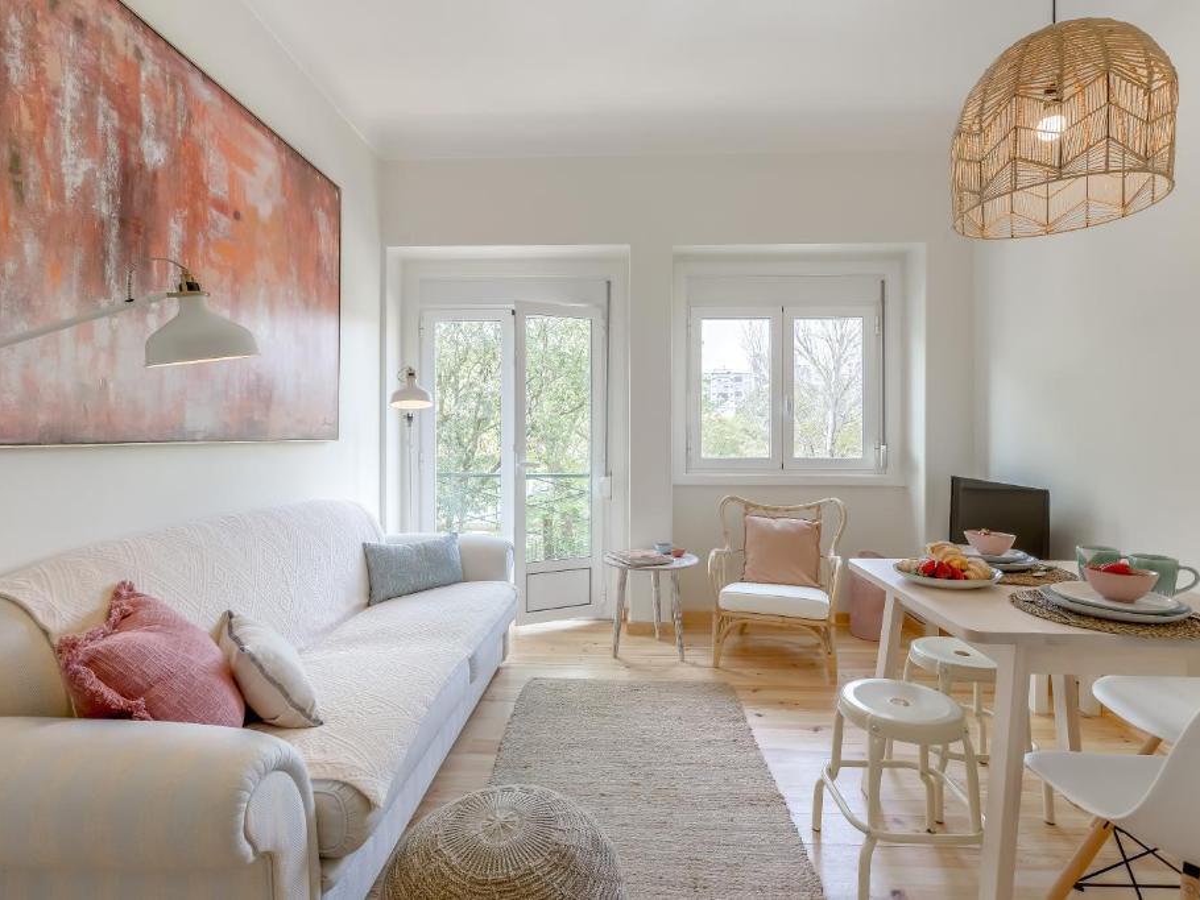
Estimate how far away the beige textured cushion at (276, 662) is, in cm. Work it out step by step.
Edge pixels: (232, 610), (287, 729)
True size ≈ 33.6 cm
Size in the image = √((287 − 232)² + (729 − 610)²) = 131 px
Focal length ≈ 650 px
Distance from the camera = focal length × true size / size in the image = 650 × 33.6 / 131 = 166.7 cm
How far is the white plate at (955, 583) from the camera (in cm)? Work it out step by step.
Edge pixels: (896, 574), (999, 574)
True size ≈ 27.6 cm
Size in the image = 999 − 896 = 103 px
Distance from the camera = focal length × true size / size in the image = 650 × 27.6 / 103 = 174.2 cm
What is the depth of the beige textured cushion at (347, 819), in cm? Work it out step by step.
Edge pixels: (337, 780), (337, 860)
True size ≈ 17.5 cm
Size in the image = 860 − 780 = 80 px
Distance from the camera = focal length × true size / size in the image = 650 × 17.5 / 80 = 142.2 cm
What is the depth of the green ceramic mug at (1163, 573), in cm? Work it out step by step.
Edge pixels: (1127, 556), (1192, 589)
True size ≈ 18.2 cm
Size in the image = √((1192 − 1127)² + (589 − 556)²) = 73 px
Distance from the camera = focal length × true size / size in the image = 650 × 18.2 / 73 = 162.1 cm
